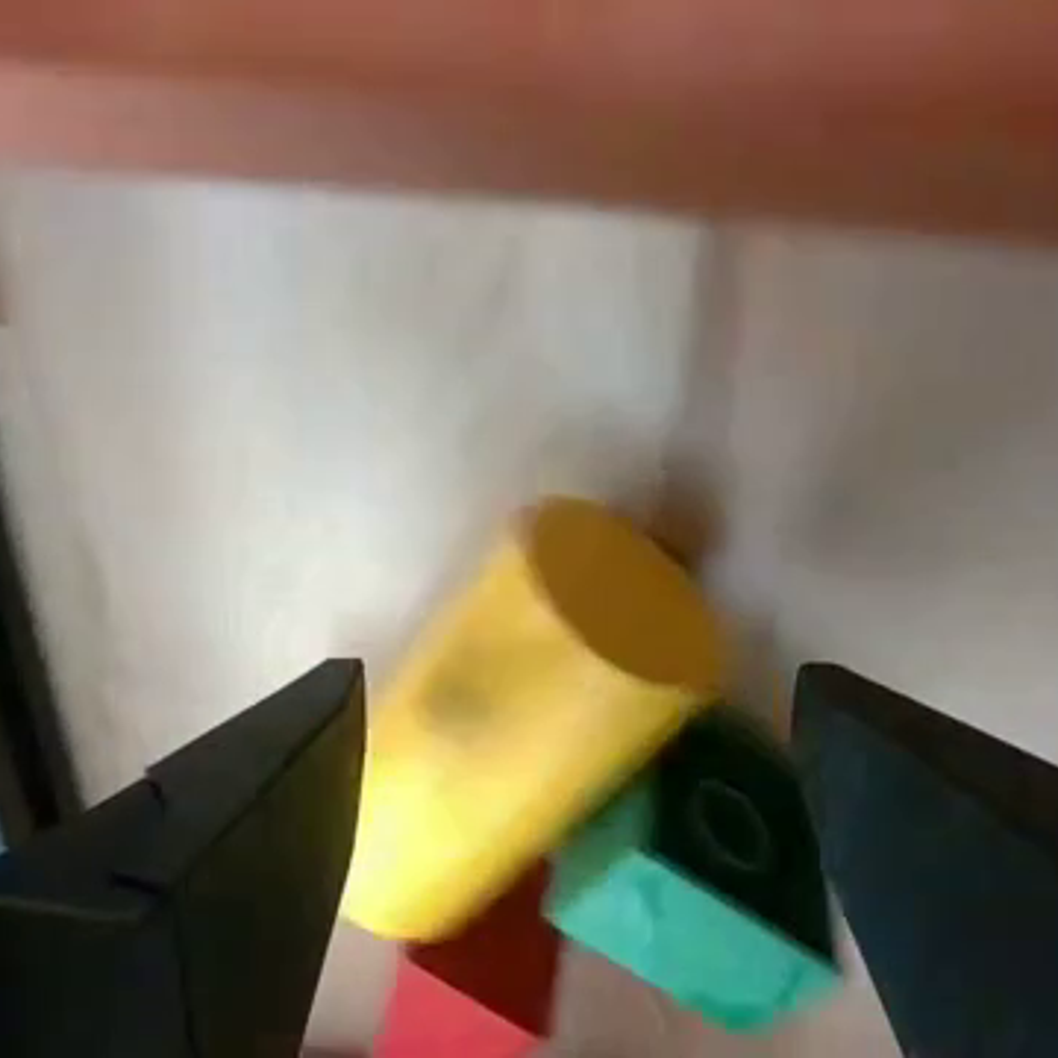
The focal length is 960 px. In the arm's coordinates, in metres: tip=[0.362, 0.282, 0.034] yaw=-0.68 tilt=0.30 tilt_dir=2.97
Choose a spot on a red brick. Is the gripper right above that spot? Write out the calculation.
Red brick: pixel (465, 985)
Where the gripper would land: (587, 703)
Offset right in the picture ≈ -0.013 m
Offset up in the picture ≈ -0.044 m
Picture right, in the arm's axes = (cos(yaw), sin(yaw)) = (cos(-0.68), sin(-0.68)) = (0.778, -0.629)
Picture up, in the arm's axes = (-sin(yaw), cos(yaw)) = (0.629, 0.778)
Move = offset right × picture right + offset up × picture up = -0.013 × (0.778, -0.629) + (-0.044) × (0.629, 0.778) = (-0.038, -0.026) m
New position = tip + move = (0.362, 0.282) + (-0.038, -0.026) = (0.324, 0.256) m
Length of the move = √((-0.038)² + (-0.026)²) = 0.046 m
Lined up (within 0.02 m)? 0.046 ≥ 0.02, so no
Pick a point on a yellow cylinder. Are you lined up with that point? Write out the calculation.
Yellow cylinder: pixel (536, 692)
Where the gripper would land: (587, 703)
Offset right in the picture ≈ -0.004 m
Offset up in the picture ≈ 0.005 m
Picture right, in the arm's axes = (cos(yaw), sin(yaw)) = (cos(-0.68), sin(-0.68)) = (0.778, -0.629)
Picture up, in the arm's axes = (-sin(yaw), cos(yaw)) = (0.629, 0.778)
Move = offset right × picture right + offset up × picture up = -0.004 × (0.778, -0.629) + 0.005 × (0.629, 0.778) = (0.000, 0.006) m
New position = tip + move = (0.362, 0.282) + (0.000, 0.006) = (0.362, 0.288) m
Length of the move = √(0.000² + 0.006²) = 0.006 m
Lined up (within 0.02 m)? 0.006 < 0.02, so yes
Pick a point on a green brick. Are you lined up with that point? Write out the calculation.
Green brick: pixel (709, 865)
Where the gripper would land: (587, 703)
Offset right in the picture ≈ 0.016 m
Offset up in the picture ≈ -0.019 m
Picture right, in the arm's axes = (cos(yaw), sin(yaw)) = (cos(-0.68), sin(-0.68)) = (0.778, -0.629)
Picture up, in the arm's axes = (-sin(yaw), cos(yaw)) = (0.629, 0.778)
Move = offset right × picture right + offset up × picture up = 0.016 × (0.778, -0.629) + (-0.019) × (0.629, 0.778) = (0.000, -0.025) m
New position = tip + move = (0.362, 0.282) + (0.000, -0.025) = (0.362, 0.257) m
Length of the move = √(0.000² + (-0.025)²) = 0.025 m
Lined up (within 0.02 m)? 0.025 ≥ 0.02, so no
